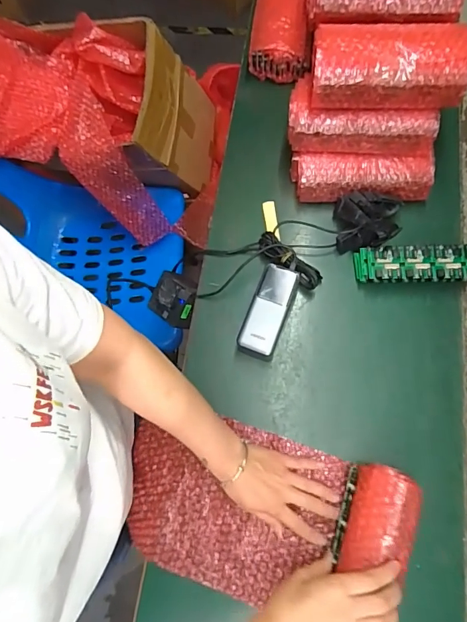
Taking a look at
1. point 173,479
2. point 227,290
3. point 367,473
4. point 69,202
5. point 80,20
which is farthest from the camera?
point 69,202

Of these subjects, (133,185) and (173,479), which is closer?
(173,479)

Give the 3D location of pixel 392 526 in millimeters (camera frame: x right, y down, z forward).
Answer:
(178, 240, 478)

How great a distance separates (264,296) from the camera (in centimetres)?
59.5

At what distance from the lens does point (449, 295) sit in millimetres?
622

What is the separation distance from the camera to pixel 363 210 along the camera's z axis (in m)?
0.606

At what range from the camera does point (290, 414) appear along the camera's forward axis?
1.960ft

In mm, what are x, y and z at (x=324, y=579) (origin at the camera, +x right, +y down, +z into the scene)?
(97, 285, 458)

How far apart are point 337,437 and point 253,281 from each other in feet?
0.852

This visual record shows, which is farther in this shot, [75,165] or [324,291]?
[75,165]

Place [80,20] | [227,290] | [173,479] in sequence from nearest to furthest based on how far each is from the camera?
[173,479] → [227,290] → [80,20]

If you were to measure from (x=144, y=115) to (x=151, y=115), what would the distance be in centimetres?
1.5

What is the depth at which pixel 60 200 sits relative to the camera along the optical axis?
1036mm

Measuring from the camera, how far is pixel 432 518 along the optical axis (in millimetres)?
544

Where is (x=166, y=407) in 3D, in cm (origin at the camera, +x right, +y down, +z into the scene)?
(-7.1, 10.2, 45.4)

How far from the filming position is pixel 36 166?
40.41 inches

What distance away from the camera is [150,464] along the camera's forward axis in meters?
0.593

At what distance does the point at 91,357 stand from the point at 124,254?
0.670 m

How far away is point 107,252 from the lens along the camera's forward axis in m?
1.037

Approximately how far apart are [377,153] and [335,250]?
6.16 inches

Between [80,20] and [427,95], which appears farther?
[80,20]

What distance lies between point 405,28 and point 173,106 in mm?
511

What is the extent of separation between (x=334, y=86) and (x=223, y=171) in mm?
331
